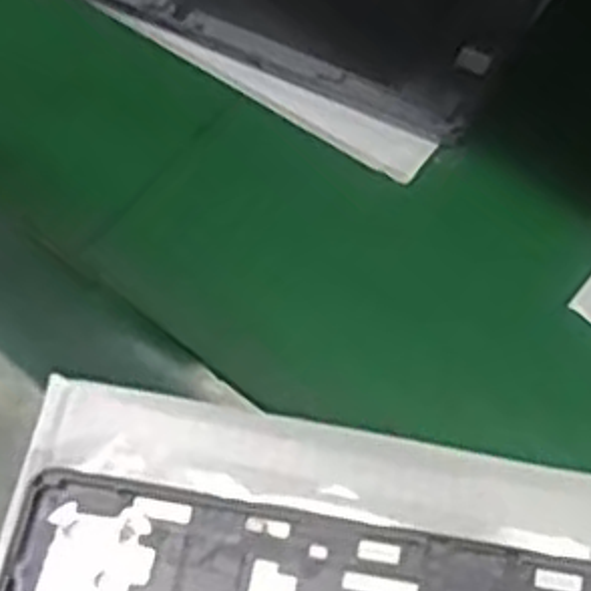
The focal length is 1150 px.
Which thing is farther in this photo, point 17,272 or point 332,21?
point 332,21

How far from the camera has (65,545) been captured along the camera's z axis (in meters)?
0.367

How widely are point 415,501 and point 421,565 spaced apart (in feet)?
0.063

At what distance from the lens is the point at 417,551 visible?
358 mm

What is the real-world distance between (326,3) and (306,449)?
7.52 inches

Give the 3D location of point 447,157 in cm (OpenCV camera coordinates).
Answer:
(5.7, -5.2, 42.9)

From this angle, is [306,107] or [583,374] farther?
[306,107]

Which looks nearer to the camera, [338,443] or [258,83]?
[338,443]

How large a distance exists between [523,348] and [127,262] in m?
0.142

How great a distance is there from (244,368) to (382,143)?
0.326ft

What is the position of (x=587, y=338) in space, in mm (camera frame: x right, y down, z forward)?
(102, 15, 397)

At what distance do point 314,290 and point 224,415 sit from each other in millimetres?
63

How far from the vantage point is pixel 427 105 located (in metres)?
0.438

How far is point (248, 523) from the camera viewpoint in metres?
0.364

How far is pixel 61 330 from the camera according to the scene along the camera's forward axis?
1.279 ft

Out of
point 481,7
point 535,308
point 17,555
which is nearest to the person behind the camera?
point 17,555

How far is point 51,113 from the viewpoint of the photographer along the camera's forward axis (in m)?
0.434

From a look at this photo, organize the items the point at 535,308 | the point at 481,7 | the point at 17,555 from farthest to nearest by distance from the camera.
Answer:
the point at 481,7, the point at 535,308, the point at 17,555

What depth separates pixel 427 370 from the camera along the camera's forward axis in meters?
0.409

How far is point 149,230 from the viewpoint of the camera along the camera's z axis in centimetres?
41.5

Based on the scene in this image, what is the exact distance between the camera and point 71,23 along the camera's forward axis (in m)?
0.465

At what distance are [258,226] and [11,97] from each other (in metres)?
0.106

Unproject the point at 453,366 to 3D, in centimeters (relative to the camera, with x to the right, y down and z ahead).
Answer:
(5.6, 2.5, 40.8)
